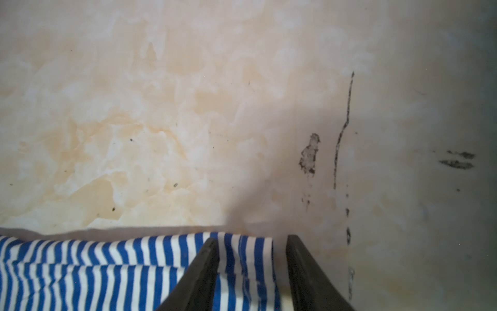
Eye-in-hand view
[INFO] the striped cloth at [73, 274] offset above or below gripper aim (wrist camera) (mm): down: 26
[INFO] fingertip-to-striped cloth at [73, 274] lateral offset (mm): left: 113
